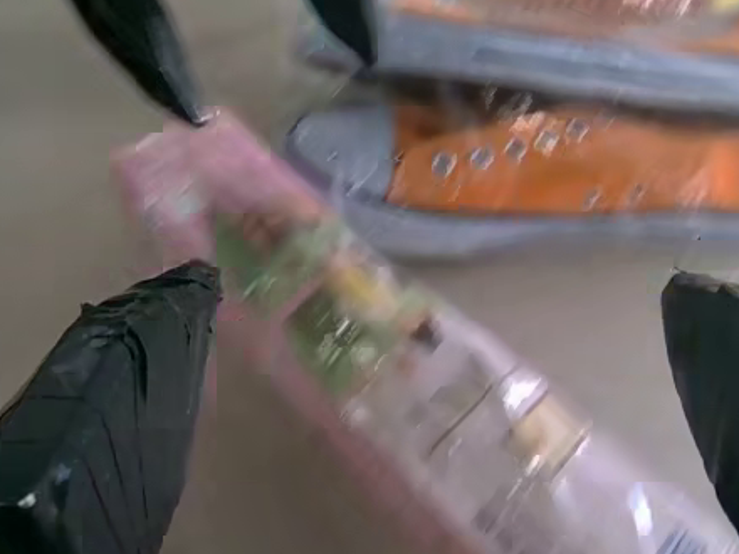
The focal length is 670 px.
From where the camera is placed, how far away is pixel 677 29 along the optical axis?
0.335 m

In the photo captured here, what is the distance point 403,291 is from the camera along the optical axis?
24.3 cm

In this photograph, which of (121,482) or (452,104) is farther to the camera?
(452,104)

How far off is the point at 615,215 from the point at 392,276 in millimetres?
123

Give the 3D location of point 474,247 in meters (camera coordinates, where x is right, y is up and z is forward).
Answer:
(0.048, 0.013, 0.304)

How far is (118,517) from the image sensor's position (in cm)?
6.6

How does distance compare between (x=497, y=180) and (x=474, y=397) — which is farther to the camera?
(x=497, y=180)

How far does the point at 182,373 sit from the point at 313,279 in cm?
15.6

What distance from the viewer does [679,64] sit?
306 millimetres

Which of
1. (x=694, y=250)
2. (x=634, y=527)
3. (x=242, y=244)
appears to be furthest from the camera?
(x=694, y=250)

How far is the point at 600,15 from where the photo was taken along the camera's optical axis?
331 mm

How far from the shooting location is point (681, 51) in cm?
31.2

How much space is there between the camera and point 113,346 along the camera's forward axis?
0.228 feet

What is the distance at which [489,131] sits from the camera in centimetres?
29.9

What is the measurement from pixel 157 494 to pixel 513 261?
0.256 m

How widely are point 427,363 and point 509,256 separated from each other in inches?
4.27

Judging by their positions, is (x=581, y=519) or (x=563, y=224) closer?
(x=581, y=519)

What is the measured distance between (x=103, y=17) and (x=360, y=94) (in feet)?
0.495

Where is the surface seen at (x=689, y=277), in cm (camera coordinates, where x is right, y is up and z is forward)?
(4.7, 0.0, 9.8)

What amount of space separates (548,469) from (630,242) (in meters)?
0.155

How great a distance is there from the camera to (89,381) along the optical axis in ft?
0.210

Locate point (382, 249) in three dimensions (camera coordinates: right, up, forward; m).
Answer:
(0.006, 0.012, 0.300)

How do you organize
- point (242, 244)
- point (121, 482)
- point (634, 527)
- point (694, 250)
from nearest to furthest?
point (121, 482) → point (634, 527) → point (242, 244) → point (694, 250)
